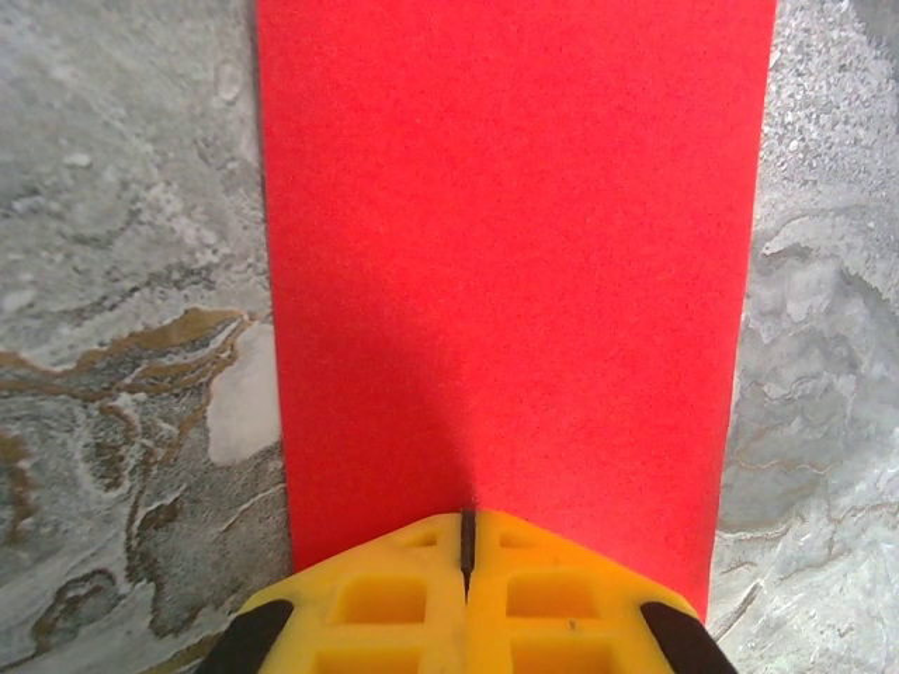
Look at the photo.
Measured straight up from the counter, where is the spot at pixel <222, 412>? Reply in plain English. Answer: Its height is 0.0 centimeters.
